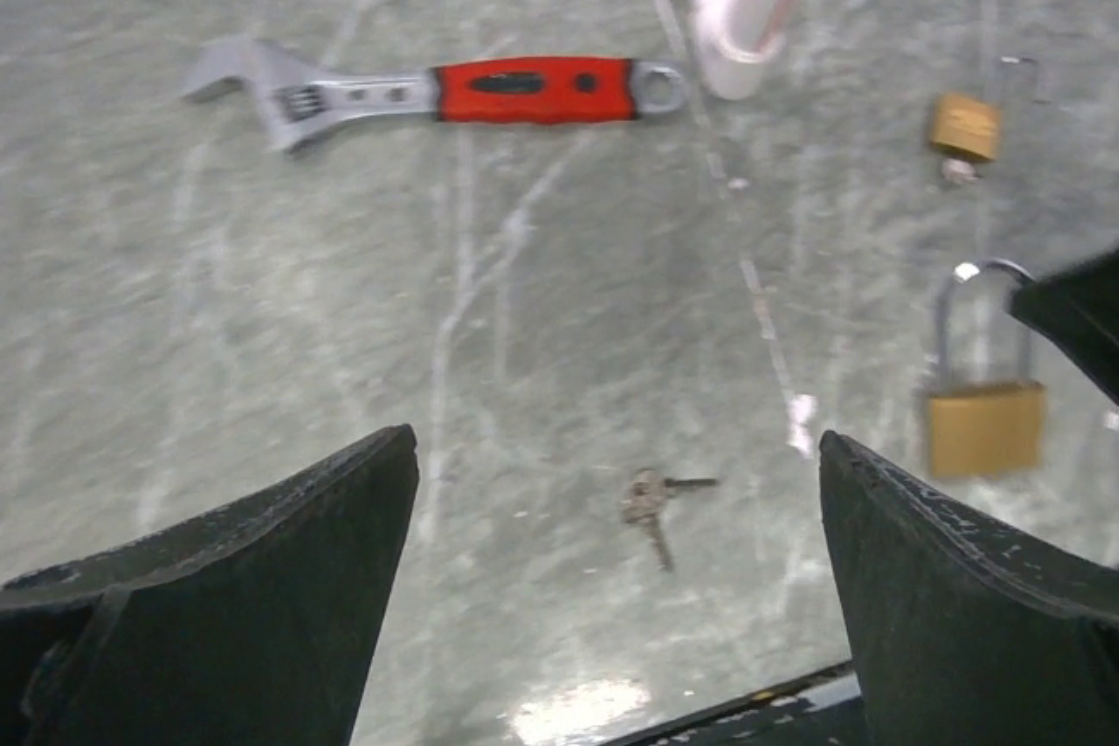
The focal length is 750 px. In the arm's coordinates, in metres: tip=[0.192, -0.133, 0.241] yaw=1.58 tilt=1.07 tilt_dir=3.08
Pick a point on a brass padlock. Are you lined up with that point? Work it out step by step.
Brass padlock: pixel (985, 414)
Going straight down, the gripper lands at: (580, 472)
Gap right in the picture ≈ 0.205 m
Gap up in the picture ≈ 0.031 m
Picture right, in the arm's axes = (cos(yaw), sin(yaw)) = (cos(1.58), sin(1.58)) = (-0.009, 1.000)
Picture up, in the arm's axes = (-sin(yaw), cos(yaw)) = (-1.000, -0.009)
Move = gap right · picture right + gap up · picture up = 0.205 · (-0.009, 1.000) + 0.031 · (-1.000, -0.009) = (-0.033, 0.205) m
Target = tip + move = (0.192, -0.133) + (-0.033, 0.205) = (0.159, 0.072) m
Length of the move = √((-0.033)² + 0.205²) = 0.208 m
Lined up (within 0.02 m)? 0.208 ≥ 0.02, so no
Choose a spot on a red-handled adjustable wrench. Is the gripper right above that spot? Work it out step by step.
Red-handled adjustable wrench: pixel (512, 90)
Going straight down, the gripper lands at: (580, 472)
Gap right in the picture ≈ -0.040 m
Gap up in the picture ≈ 0.194 m
Picture right, in the arm's axes = (cos(yaw), sin(yaw)) = (cos(1.58), sin(1.58)) = (-0.009, 1.000)
Picture up, in the arm's axes = (-sin(yaw), cos(yaw)) = (-1.000, -0.009)
Move = gap right · picture right + gap up · picture up = -0.040 · (-0.009, 1.000) + 0.194 · (-1.000, -0.009) = (-0.194, -0.042) m
Target = tip + move = (0.192, -0.133) + (-0.194, -0.042) = (-0.002, -0.175) m
Length of the move = √((-0.194)² + (-0.042)²) = 0.198 m
Lined up (within 0.02 m)? 0.198 ≥ 0.02, so no
